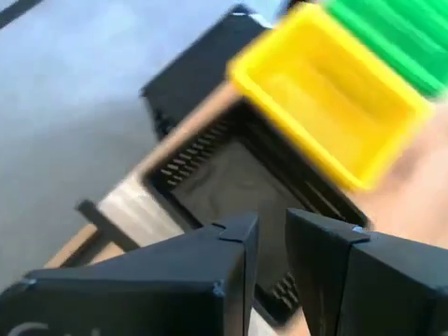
Prompt: The yellow basket near (337, 101) width? No need to be exact.
Response: 17 cm.

Prompt: the top green basket near (424, 34) or the black basket near (235, 172) nearer to camera
Response: The black basket.

Prompt: Report the point-to-point distance between the yellow basket near (337, 101) and the top green basket near (424, 34). No need to be exact.
Response: 14 cm.

